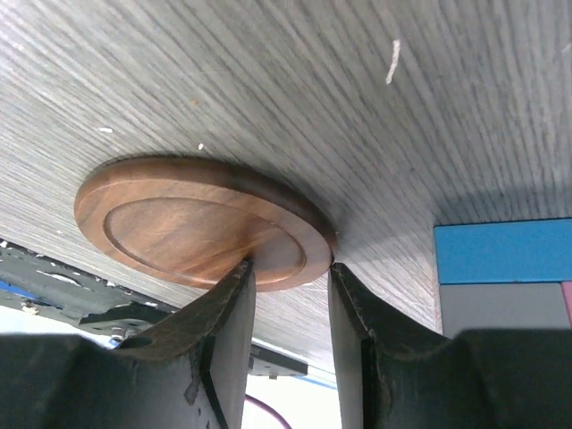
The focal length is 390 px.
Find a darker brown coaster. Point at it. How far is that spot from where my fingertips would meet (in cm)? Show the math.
Where the fingertips would meet: at (290, 266), depth: about 14.9 cm
Darker brown coaster: at (175, 214), depth: about 12.0 cm
Forward = object depth - fingertip depth = 12.0 - 14.9 = -2.9 cm
Right of the fingertips: about -3.5 cm
Down from the fingertips: about -1.9 cm
Total distance = sqrt(forward^2 + right^2 + down^2) = sqrt((-2.9)^2 + (-3.5)^2 + (-1.9)^2) = 4.9 cm
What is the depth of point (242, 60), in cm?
7.4
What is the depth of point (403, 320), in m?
0.085
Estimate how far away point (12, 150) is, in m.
0.108
